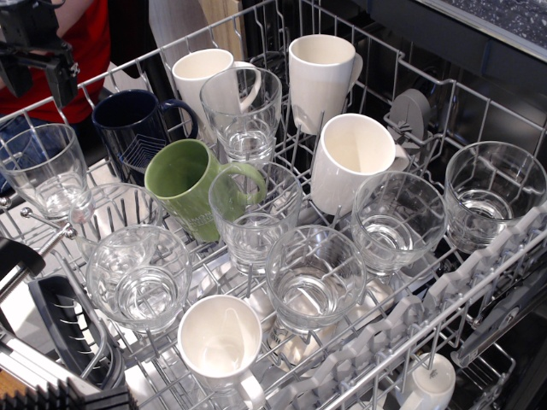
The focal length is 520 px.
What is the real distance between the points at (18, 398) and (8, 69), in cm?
43.4
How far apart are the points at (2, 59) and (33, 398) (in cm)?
43.4
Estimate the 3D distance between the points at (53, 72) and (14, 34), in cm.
4.7
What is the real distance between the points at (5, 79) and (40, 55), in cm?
7.0
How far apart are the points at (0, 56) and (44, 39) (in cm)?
5.4
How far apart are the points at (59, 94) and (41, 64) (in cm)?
3.6
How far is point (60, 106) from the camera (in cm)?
54.7
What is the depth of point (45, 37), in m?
0.525
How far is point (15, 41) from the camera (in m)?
0.510
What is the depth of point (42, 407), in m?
0.224
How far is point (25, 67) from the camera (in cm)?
54.1
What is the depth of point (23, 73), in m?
0.568
